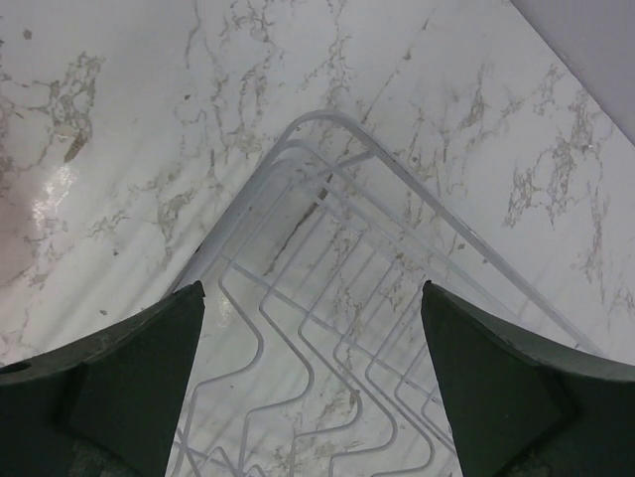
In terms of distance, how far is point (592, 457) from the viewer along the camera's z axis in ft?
0.199

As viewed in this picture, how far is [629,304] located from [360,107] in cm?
33.4

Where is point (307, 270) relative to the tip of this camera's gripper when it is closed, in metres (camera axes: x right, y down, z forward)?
(-0.004, 0.001, 0.122)

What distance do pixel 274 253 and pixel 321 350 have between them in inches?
3.15

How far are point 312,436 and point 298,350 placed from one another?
7.1cm

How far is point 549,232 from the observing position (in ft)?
1.092

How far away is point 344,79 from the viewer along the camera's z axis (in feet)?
0.860

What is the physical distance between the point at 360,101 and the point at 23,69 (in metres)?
0.198

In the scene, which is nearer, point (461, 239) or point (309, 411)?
point (309, 411)

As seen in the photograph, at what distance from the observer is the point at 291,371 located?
0.276 meters

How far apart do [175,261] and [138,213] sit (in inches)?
1.44

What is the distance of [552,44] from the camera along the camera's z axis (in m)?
0.309

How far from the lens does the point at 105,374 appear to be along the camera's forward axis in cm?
8.2

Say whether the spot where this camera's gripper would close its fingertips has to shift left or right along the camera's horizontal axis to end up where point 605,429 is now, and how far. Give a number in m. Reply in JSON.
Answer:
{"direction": "right", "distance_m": 0.044}

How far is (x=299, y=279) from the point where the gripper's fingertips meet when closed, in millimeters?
121

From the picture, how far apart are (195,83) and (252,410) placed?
0.218 m

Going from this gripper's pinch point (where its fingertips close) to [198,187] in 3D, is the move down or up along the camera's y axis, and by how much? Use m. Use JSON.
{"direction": "up", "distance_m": 0.053}

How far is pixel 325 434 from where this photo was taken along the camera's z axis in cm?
29.1

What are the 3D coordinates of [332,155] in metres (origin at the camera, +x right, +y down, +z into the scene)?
(0.012, -0.057, 0.266)

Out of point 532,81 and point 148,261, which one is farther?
point 532,81

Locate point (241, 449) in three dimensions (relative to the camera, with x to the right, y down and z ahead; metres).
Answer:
(-0.052, 0.147, 0.269)

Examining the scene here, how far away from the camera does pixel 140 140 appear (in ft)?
0.751

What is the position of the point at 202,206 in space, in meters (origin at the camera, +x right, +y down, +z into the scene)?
(-0.071, -0.021, 0.244)

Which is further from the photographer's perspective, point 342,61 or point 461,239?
point 461,239

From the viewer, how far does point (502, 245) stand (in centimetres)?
31.9

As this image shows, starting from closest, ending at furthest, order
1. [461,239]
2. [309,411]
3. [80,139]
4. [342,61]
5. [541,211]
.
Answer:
[80,139] → [342,61] → [309,411] → [461,239] → [541,211]

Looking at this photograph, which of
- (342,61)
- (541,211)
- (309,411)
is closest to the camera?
(342,61)
